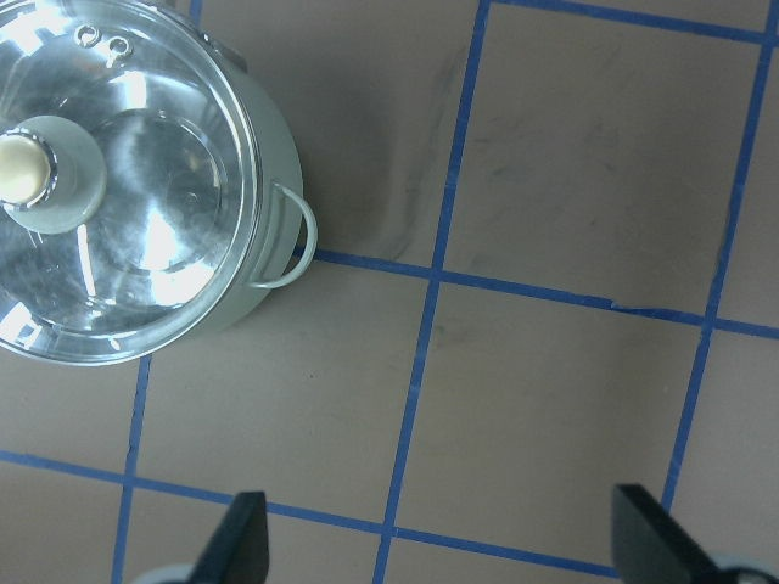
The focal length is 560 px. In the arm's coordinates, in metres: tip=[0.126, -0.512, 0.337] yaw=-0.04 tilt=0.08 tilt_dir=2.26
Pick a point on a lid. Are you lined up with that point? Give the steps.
Lid: pixel (130, 164)
Going straight down, the gripper lands at: (428, 346)
Offset right in the image ~ -0.199 m
Offset up in the image ~ 0.139 m
Image right, in the arm's axes = (cos(yaw), sin(yaw)) = (cos(-0.04), sin(-0.04)) = (0.999, -0.040)
Image up, in the arm's axes = (-sin(yaw), cos(yaw)) = (0.040, 0.999)
Move = offset right * image right + offset up * image up = -0.199 * (0.999, -0.040) + 0.139 * (0.040, 0.999) = (-0.193, 0.147) m
Goal = tip + move = (0.126, -0.512) + (-0.193, 0.147) = (-0.067, -0.365) m
Distance to move = sqrt((-0.193)**2 + 0.147**2) = 0.243 m
Lined up (within 0.02 m)? 0.243 >= 0.02, so no
